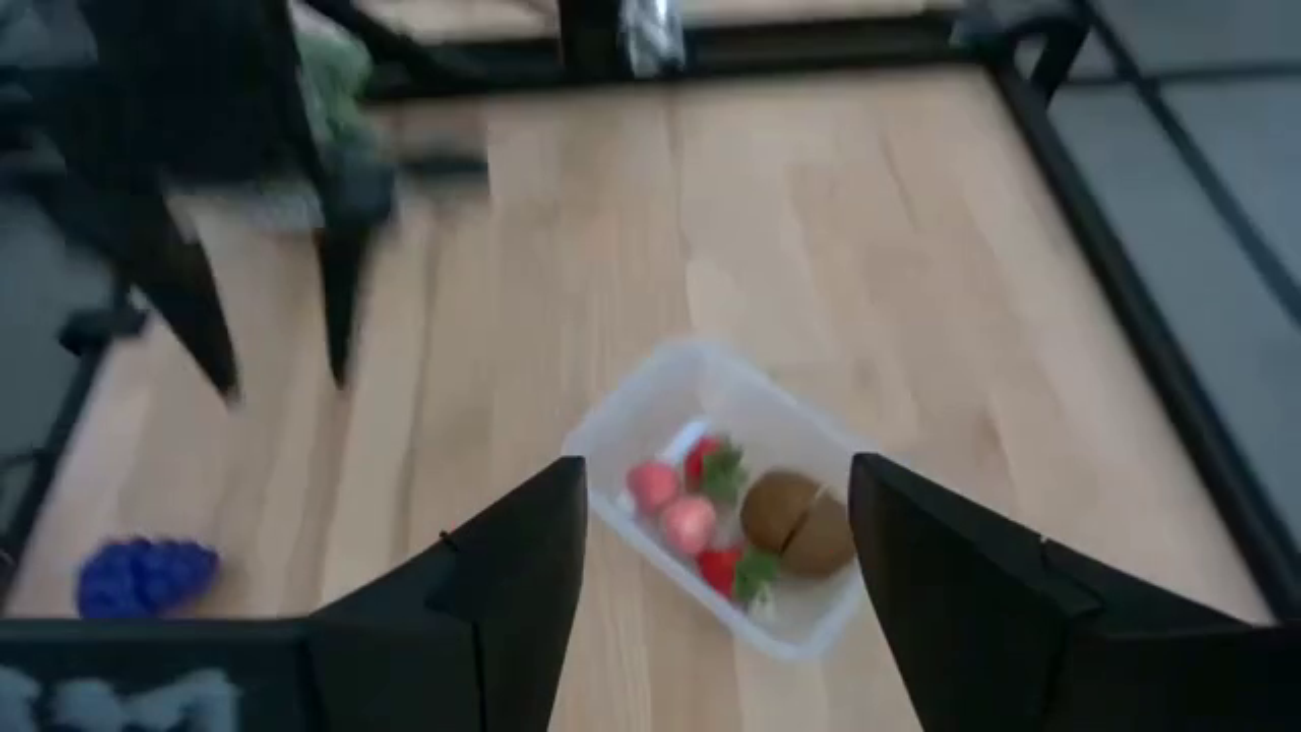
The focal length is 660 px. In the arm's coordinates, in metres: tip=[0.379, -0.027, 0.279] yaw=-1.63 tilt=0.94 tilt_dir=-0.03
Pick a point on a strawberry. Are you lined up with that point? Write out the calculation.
Strawberry: at (738, 570)
Spot straight below the gripper: (695, 699)
Gap right in the image ≈ 0.025 m
Gap up in the image ≈ 0.058 m
Image right, in the arm's axes = (cos(yaw), sin(yaw)) = (cos(-1.63), sin(-1.63)) = (-0.059, -0.998)
Image up, in the arm's axes = (-sin(yaw), cos(yaw)) = (0.998, -0.059)
Move = gap right × image right + gap up × image up = 0.025 × (-0.059, -0.998) + 0.058 × (0.998, -0.059) = (0.056, -0.028) m
New position = tip + move = (0.379, -0.027) + (0.056, -0.028) = (0.435, -0.055) m
Distance to move = √(0.056² + (-0.028)²) = 0.063 m
Lined up (within 0.02 m)? 0.063 ≥ 0.02, so no
